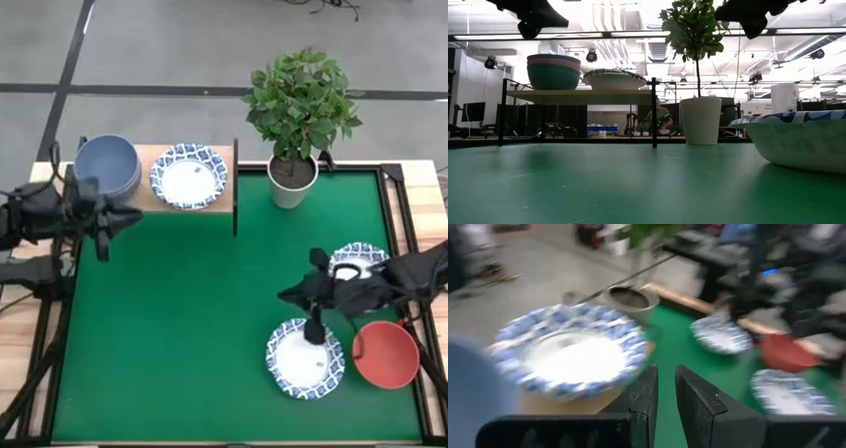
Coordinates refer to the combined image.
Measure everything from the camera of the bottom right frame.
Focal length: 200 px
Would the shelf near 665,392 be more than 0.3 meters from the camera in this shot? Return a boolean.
True
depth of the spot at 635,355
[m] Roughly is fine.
0.27 meters
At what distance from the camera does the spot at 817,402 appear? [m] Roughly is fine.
0.50 meters
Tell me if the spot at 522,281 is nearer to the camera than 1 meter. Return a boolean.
False
